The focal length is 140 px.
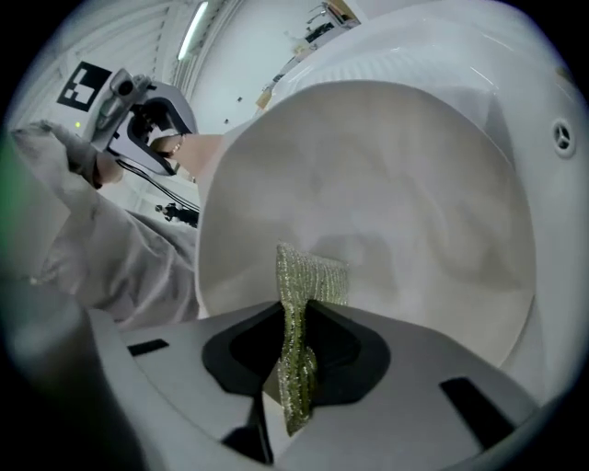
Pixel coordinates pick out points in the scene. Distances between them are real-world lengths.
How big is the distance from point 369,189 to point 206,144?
0.186 metres

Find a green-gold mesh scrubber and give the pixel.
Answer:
[308, 275]

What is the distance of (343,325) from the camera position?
0.066 m

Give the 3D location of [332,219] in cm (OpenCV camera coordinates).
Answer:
(4.0, -1.7, 15.5)

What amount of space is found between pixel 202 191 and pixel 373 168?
0.184 m

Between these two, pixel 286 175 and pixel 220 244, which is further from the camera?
pixel 286 175

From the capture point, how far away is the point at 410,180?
0.419ft

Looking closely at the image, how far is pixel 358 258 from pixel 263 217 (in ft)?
0.367

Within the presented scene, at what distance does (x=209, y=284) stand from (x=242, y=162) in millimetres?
112

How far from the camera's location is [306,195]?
0.151 metres

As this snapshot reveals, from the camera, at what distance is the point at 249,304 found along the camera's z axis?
0.375 feet

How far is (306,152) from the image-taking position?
0.456 feet

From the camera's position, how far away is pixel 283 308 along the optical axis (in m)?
0.095

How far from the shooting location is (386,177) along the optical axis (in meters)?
0.143

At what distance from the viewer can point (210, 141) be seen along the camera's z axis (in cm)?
11.4

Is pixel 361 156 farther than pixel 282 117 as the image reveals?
Yes

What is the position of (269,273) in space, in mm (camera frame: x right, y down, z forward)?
(-29, 40, 137)

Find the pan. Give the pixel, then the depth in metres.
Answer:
(386, 201), 0.143 metres
